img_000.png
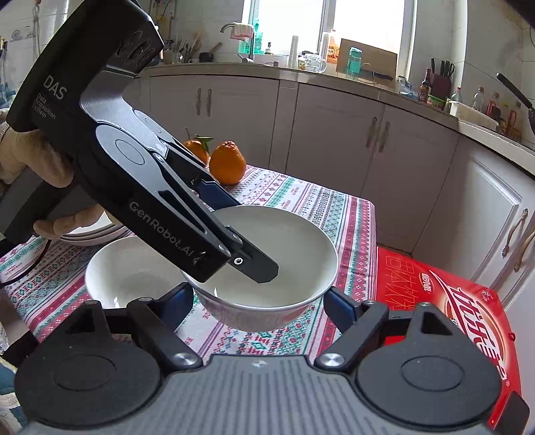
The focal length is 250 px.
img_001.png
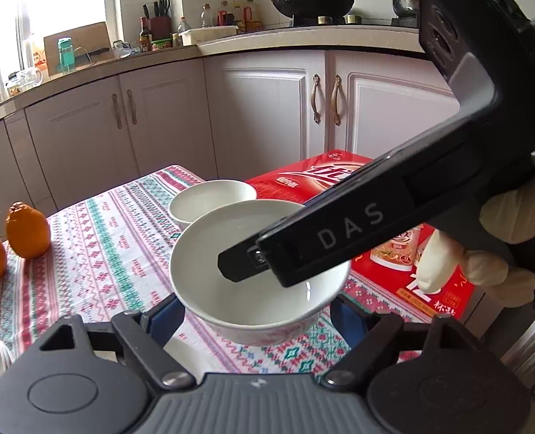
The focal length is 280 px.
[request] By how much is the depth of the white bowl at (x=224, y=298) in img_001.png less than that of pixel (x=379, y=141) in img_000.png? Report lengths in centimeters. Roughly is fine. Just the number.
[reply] 76
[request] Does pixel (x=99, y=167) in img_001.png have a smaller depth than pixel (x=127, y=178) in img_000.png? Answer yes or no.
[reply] no
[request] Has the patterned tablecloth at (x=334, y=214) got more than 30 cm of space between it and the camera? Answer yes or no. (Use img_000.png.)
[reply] yes
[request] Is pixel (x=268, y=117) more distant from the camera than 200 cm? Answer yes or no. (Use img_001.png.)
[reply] no
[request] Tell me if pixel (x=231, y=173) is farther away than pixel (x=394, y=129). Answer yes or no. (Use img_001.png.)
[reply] yes
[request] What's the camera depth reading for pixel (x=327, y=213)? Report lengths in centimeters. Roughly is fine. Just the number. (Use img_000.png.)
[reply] 49
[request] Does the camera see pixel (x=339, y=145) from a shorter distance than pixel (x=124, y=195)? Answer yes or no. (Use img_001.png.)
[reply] no
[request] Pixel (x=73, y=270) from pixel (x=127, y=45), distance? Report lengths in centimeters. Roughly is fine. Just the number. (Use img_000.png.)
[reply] 32
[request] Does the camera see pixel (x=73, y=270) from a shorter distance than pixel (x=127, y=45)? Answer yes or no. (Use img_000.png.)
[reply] no
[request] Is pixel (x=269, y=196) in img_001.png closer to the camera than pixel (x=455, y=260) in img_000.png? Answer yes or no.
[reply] yes
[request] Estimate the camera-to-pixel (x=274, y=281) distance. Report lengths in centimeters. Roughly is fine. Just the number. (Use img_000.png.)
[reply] 19
